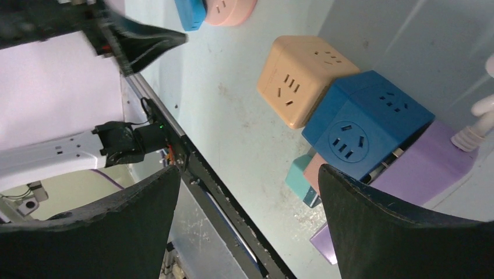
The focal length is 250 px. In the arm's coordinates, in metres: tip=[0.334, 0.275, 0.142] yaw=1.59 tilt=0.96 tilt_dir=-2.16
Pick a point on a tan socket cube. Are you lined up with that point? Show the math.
Tan socket cube: at (306, 64)
Where the gripper would land if lowered straight down: (322, 137)
Offset right in the picture ≈ -0.019 m
Offset up in the picture ≈ 0.053 m
Picture right, in the arm's axes = (cos(yaw), sin(yaw)) = (cos(1.59), sin(1.59)) = (-0.019, 1.000)
Picture up, in the arm's axes = (-sin(yaw), cos(yaw)) = (-1.000, -0.019)
Move = offset right * picture right + offset up * picture up = -0.019 * (-0.019, 1.000) + 0.053 * (-1.000, -0.019) = (-0.053, -0.020) m
New position = tip + move = (0.334, 0.275) + (-0.053, -0.020) = (0.281, 0.255) m
Distance to move = sqrt((-0.053)^2 + (-0.020)^2) = 0.057 m
Lined up (within 0.02 m)? 0.057 >= 0.02, so no
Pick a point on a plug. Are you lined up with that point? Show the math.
Plug: at (229, 11)
Where the gripper would land if lowered straight down: (322, 137)
Offset right in the picture ≈ -0.149 m
Offset up in the picture ≈ 0.099 m
Picture right, in the arm's axes = (cos(yaw), sin(yaw)) = (cos(1.59), sin(1.59)) = (-0.019, 1.000)
Picture up, in the arm's axes = (-sin(yaw), cos(yaw)) = (-1.000, -0.019)
Move = offset right * picture right + offset up * picture up = -0.149 * (-0.019, 1.000) + 0.099 * (-1.000, -0.019) = (-0.096, -0.151) m
New position = tip + move = (0.334, 0.275) + (-0.096, -0.151) = (0.238, 0.124) m
Distance to move = sqrt((-0.096)^2 + (-0.151)^2) = 0.179 m
Lined up (within 0.02 m)? 0.179 >= 0.02, so no
